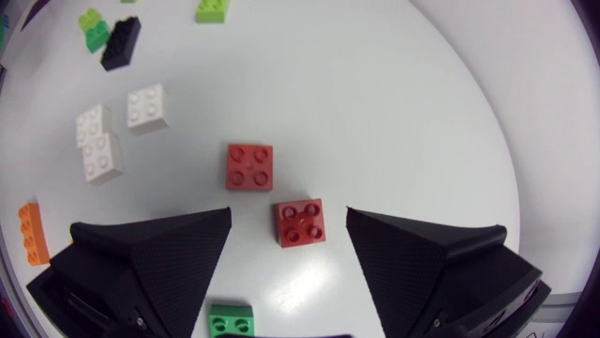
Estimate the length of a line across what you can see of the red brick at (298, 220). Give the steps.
Actual span ≈ 3.0 cm
Endpoints: (297, 201), (301, 244)
Span in pixels = √((301 − 297)² + (244 − 201)²) = 43 px
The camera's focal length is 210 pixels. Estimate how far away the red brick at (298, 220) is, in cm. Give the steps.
Depth = focal length × actual span / span in pixels = 210 × 3.0 / 43 = 14.7 cm
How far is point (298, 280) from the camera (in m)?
0.147
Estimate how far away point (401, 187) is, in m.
0.188
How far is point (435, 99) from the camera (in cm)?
23.9
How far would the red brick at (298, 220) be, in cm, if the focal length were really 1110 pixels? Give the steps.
Depth = focal length × actual span / span in pixels = 1110 × 3.0 / 43 = 77.4 cm
